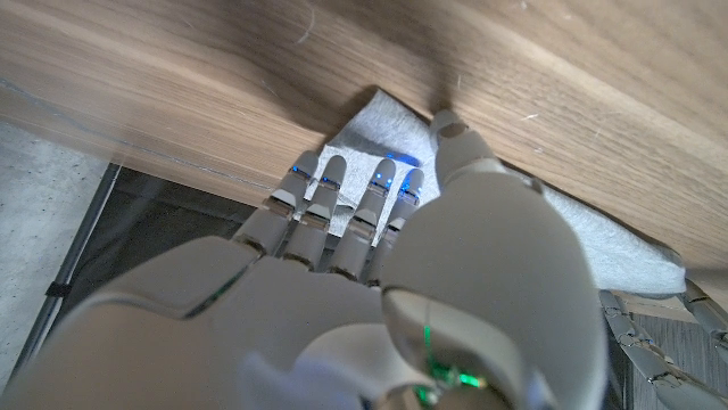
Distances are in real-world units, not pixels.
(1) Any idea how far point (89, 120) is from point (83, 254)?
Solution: 39.6 centimeters
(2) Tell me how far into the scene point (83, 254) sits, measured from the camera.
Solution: 54.6 centimeters
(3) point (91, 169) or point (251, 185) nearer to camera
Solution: Point (251, 185)
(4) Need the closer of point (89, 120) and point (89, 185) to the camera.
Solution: Point (89, 120)
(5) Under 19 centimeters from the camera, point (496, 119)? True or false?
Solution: True
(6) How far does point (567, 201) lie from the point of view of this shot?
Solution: 18.1 centimeters
